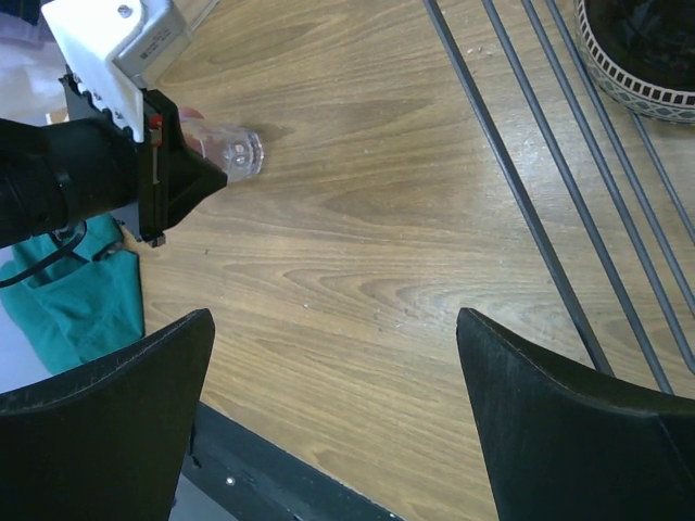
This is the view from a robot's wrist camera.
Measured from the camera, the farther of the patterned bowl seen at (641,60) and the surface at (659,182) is the surface at (659,182).
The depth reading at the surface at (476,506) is 298 mm.
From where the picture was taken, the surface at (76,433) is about 75 mm away.
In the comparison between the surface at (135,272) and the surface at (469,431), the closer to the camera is the surface at (469,431).
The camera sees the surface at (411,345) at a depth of 318 mm.
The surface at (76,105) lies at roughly 253 mm from the camera.
